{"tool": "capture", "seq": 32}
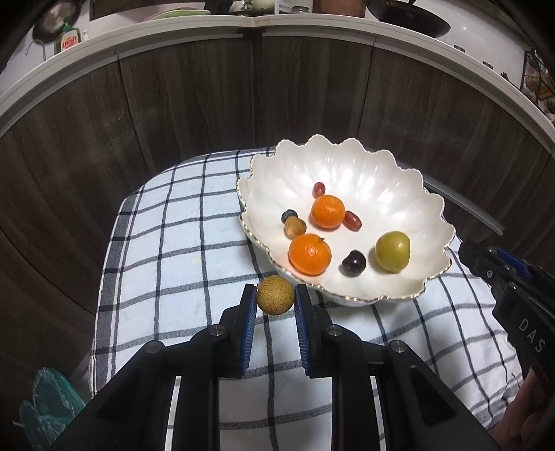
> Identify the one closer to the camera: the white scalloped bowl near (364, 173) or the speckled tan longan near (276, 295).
the speckled tan longan
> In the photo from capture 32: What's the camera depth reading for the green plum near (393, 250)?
211 millimeters
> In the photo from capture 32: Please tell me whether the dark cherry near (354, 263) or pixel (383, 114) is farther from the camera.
pixel (383, 114)
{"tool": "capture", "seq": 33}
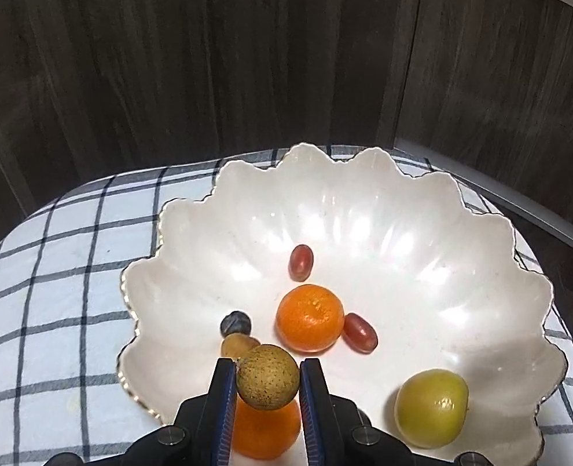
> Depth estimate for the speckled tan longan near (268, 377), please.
107 millimeters
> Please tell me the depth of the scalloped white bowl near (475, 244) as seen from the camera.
261 millimeters
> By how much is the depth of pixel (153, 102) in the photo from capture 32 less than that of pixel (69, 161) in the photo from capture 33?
106 millimeters
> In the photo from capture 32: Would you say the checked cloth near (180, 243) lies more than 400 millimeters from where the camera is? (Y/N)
N
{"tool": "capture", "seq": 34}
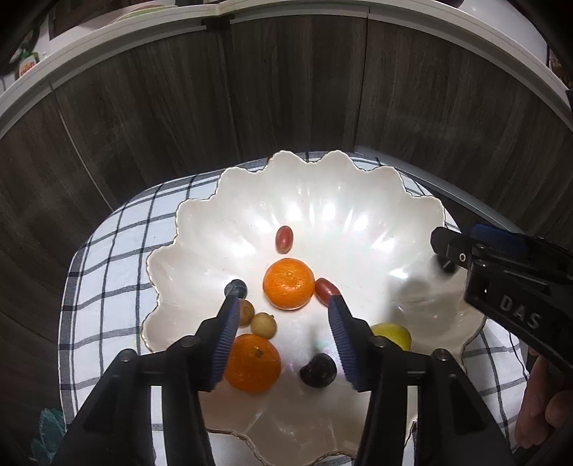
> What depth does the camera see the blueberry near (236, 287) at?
198 millimeters
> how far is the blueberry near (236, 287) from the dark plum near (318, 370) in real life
103 millimeters
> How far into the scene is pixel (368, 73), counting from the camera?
321 millimeters
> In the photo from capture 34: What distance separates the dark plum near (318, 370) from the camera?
143 millimeters
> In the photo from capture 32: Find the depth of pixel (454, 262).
241 millimeters
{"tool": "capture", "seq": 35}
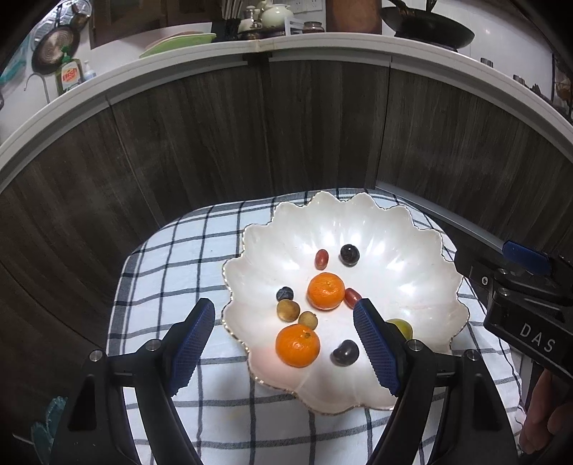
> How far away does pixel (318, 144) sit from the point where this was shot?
591 millimeters
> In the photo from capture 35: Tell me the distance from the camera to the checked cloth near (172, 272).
316 millimeters
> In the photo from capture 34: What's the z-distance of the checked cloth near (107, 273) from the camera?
225 millimeters
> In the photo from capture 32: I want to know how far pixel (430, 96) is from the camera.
338 millimeters
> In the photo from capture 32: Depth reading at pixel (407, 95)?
378 millimeters
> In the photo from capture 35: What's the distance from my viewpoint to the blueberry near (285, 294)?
267 millimeters
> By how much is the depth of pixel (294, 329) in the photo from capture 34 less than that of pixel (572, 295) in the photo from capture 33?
306 millimeters
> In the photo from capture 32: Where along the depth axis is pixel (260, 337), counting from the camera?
198 millimeters
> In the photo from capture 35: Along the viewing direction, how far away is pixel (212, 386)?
204 millimeters
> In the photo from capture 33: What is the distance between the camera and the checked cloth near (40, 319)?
240 millimeters
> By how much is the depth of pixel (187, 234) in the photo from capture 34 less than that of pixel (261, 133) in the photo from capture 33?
522 millimeters
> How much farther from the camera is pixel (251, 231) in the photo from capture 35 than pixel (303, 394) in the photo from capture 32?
122 millimeters
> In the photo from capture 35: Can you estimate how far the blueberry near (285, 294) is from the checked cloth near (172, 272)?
186 millimeters
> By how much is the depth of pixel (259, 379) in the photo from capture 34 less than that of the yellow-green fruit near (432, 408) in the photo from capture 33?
32 millimeters
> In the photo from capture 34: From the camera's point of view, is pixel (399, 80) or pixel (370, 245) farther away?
pixel (399, 80)
